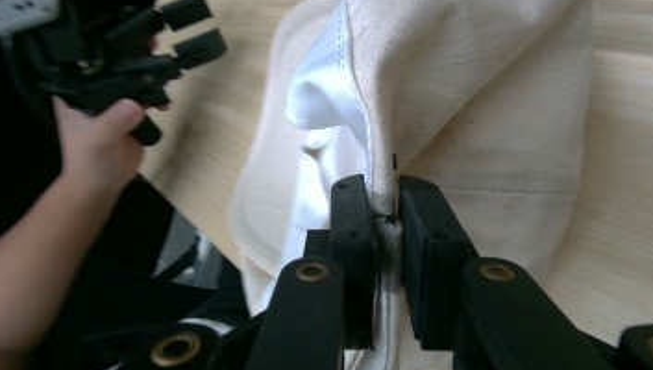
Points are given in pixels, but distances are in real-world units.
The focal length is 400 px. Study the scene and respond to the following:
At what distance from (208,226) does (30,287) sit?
0.170 m

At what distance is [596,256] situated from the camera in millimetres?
167

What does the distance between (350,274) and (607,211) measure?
5.72 inches

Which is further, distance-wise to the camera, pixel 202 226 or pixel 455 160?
pixel 202 226

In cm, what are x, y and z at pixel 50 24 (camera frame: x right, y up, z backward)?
(-19.0, 11.1, -28.5)

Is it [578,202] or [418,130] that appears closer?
[418,130]

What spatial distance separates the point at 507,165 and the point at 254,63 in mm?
275

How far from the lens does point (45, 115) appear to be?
0.321 meters

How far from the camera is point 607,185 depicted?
0.546 feet

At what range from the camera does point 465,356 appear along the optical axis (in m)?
0.070

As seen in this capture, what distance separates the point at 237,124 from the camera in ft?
1.205

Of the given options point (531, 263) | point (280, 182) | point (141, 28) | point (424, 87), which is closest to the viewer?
point (424, 87)

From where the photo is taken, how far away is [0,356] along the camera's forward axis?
38.3 cm

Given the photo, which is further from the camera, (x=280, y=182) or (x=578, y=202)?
(x=280, y=182)

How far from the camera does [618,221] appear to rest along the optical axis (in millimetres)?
162

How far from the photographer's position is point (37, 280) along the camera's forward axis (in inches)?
15.04

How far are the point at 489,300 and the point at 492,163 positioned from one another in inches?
3.43

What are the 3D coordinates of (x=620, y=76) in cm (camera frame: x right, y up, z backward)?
(12.8, 4.7, -16.7)

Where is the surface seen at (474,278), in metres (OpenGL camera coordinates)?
(0.026, -0.016, -0.068)

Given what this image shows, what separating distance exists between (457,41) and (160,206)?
1207 millimetres

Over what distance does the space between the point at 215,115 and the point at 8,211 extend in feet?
3.444

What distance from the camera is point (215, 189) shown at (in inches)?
15.08

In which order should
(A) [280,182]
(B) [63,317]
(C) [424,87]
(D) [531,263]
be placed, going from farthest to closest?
1. (B) [63,317]
2. (A) [280,182]
3. (D) [531,263]
4. (C) [424,87]
